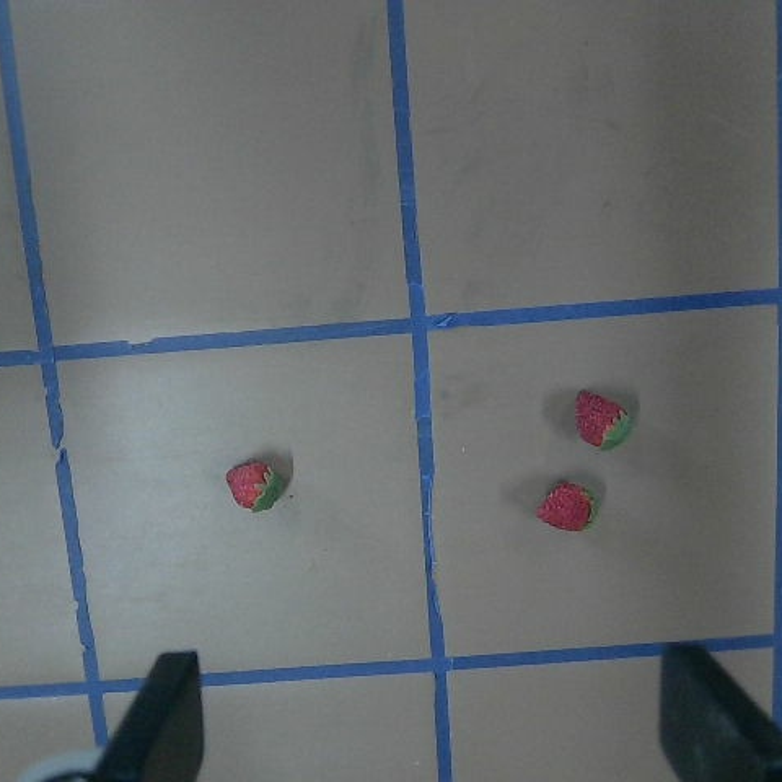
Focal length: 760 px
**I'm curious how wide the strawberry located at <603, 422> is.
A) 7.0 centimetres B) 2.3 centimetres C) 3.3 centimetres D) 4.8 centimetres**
C

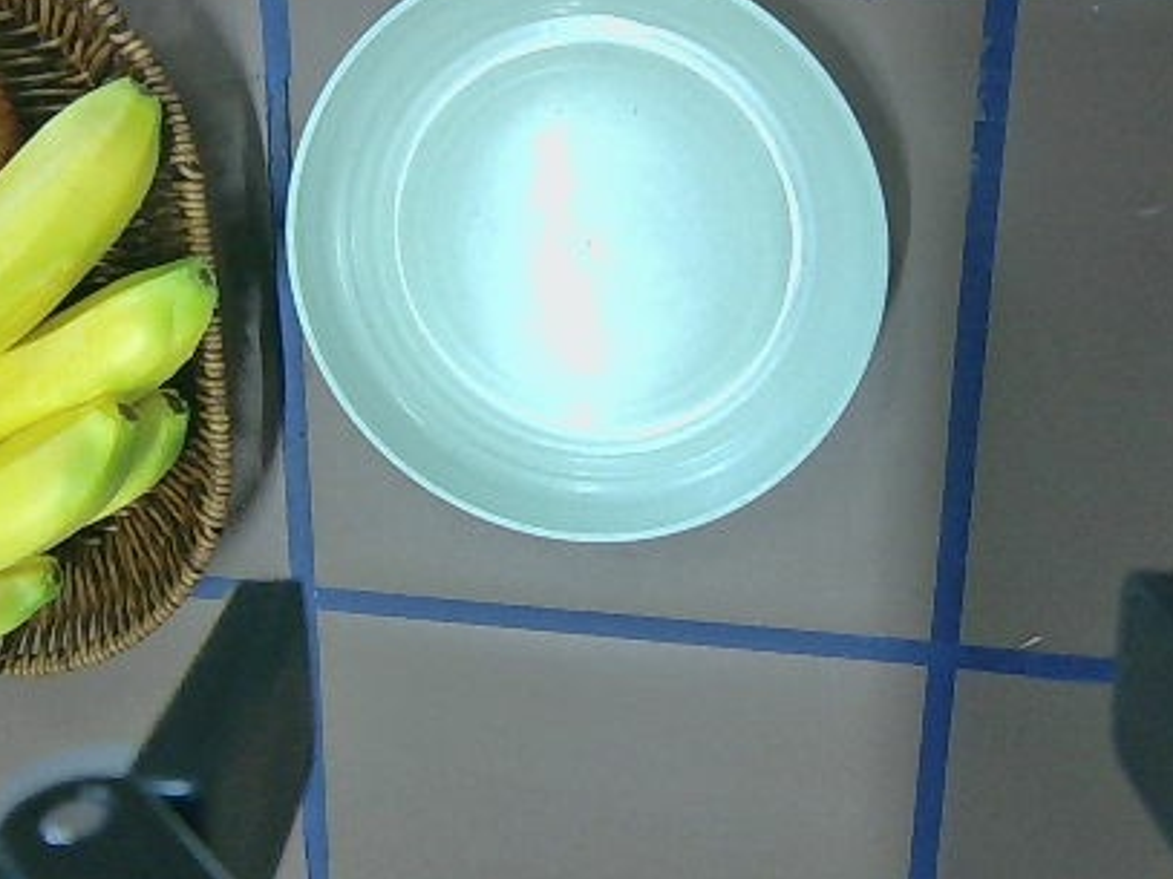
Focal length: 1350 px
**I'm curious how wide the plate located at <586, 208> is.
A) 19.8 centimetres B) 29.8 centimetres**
A

